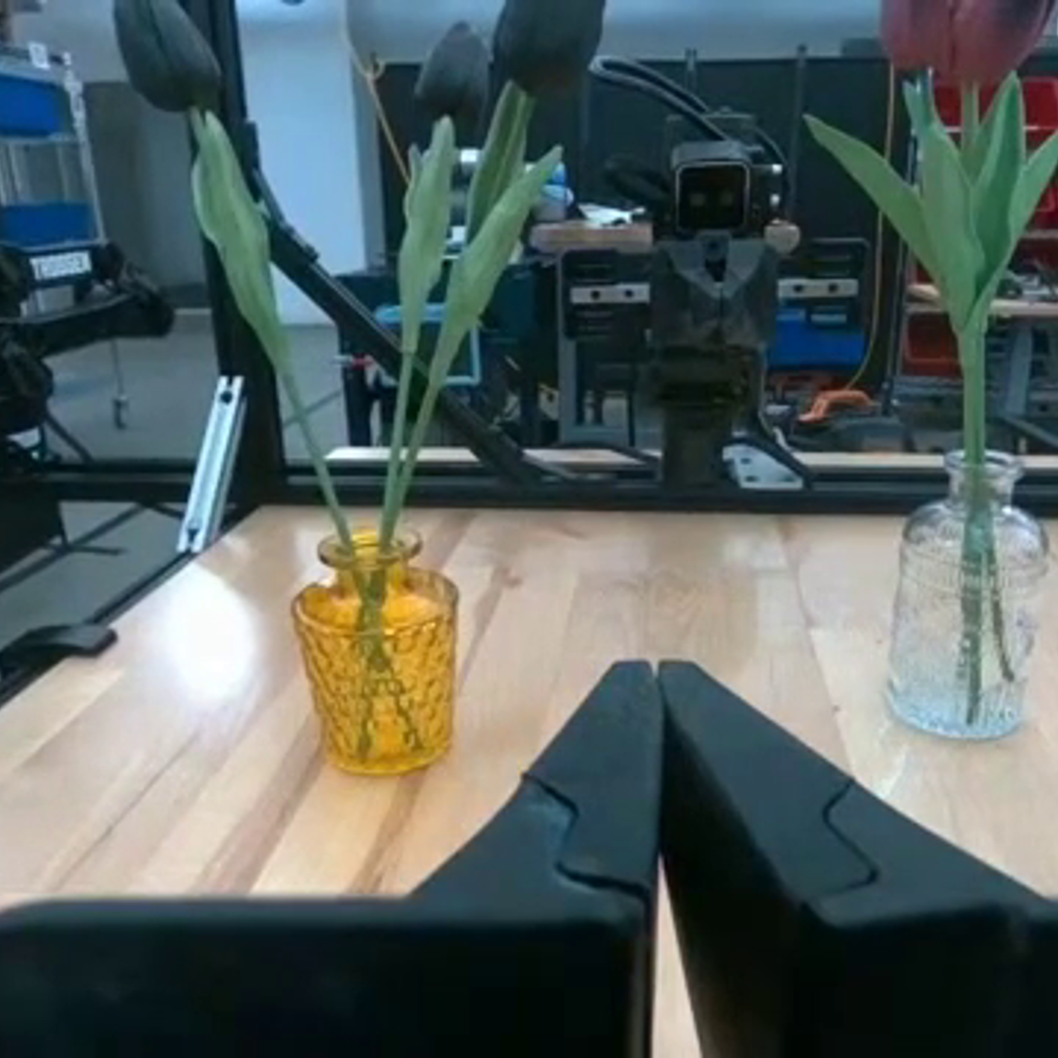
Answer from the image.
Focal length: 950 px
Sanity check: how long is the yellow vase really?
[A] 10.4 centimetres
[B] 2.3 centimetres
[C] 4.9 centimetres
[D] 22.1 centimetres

[A]

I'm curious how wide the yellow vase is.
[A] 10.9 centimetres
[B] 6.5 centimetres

[B]

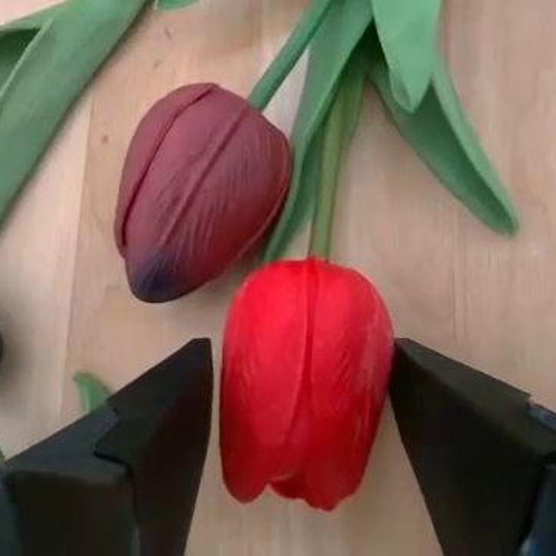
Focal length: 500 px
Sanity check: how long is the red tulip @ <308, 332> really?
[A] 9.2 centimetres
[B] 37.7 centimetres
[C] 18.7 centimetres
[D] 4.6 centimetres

[D]

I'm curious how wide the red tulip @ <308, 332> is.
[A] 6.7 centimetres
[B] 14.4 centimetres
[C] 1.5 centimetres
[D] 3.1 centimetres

[D]

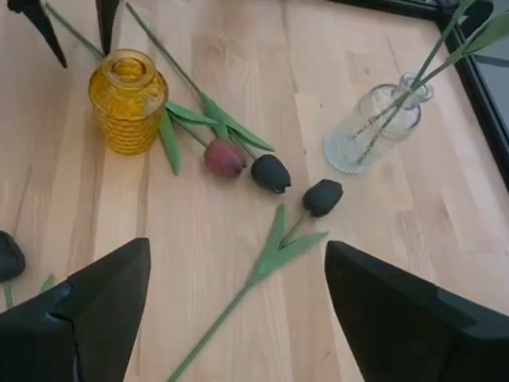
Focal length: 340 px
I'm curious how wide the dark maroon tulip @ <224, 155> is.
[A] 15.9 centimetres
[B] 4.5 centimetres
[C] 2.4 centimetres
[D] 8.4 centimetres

[B]

